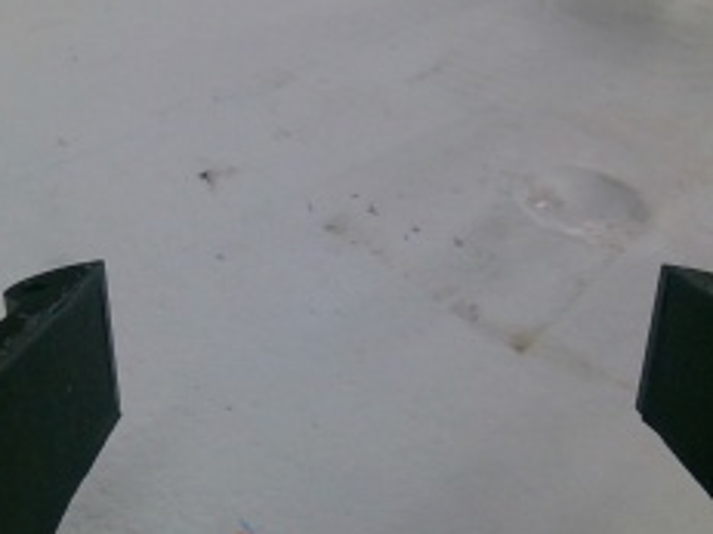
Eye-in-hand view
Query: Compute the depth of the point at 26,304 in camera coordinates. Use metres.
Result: 0.087 m.
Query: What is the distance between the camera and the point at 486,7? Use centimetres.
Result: 40.6 cm.
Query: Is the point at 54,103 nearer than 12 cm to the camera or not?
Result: Nope.
